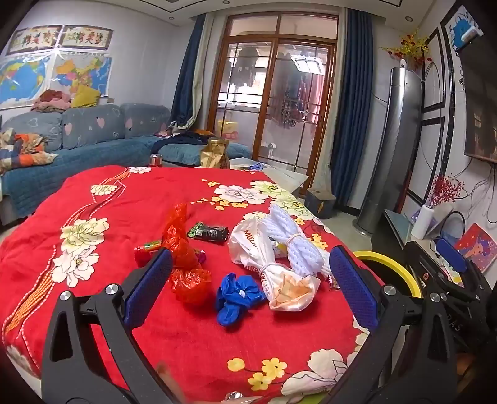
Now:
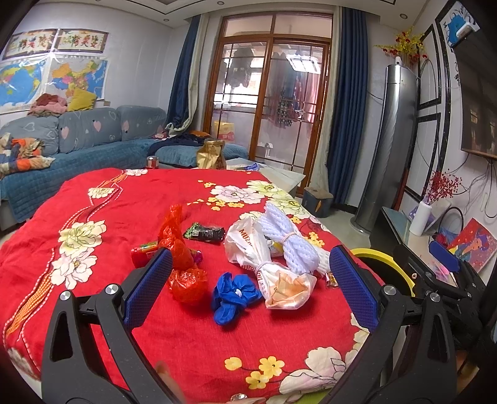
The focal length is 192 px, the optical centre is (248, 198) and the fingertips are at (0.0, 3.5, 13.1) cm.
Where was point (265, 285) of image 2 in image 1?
[269, 287]
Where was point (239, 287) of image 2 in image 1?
[243, 288]
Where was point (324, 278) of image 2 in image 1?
[327, 280]
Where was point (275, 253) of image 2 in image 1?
[279, 254]
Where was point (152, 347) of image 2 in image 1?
[153, 347]
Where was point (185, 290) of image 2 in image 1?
[188, 290]
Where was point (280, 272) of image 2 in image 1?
[284, 274]
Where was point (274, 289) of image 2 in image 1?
[278, 291]
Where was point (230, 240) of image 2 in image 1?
[234, 241]
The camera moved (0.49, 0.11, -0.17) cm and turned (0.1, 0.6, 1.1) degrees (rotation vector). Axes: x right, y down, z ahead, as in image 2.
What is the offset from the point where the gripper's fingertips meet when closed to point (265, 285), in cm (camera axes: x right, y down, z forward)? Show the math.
In image 1: (269, 287)
Lens distortion: small
Without the rotation = (269, 287) rotated by (-0.1, -0.6, -1.1) degrees = (269, 287)
Parallax in x = 269 - 265 = 4 px, too small to triangulate
Depth ≈ 23.7 cm
Right of the camera ≈ 2.4 cm
Down from the camera ≈ 11.7 cm
Offset = (right, down, depth) - fingertips = (2.4, 11.7, 23.7) - (0.0, 3.5, 13.1) = (2.4, 8.2, 10.6) cm
Would the fingertips close on that exact spot? no
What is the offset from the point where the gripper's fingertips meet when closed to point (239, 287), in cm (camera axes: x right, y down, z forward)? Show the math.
In image 1: (243, 288)
Lens distortion: small
Without the rotation = (243, 288) rotated by (-0.1, -0.6, -1.1) degrees = (243, 289)
Parallax in x = 243 - 239 = 4 px, too small to triangulate
Depth ≈ 23.7 cm
Right of the camera ≈ -1.1 cm
Down from the camera ≈ 12.0 cm
Offset = (right, down, depth) - fingertips = (-1.1, 12.0, 23.7) - (0.0, 3.5, 13.1) = (-1.1, 8.5, 10.6) cm
Would the fingertips close on that exact spot? no
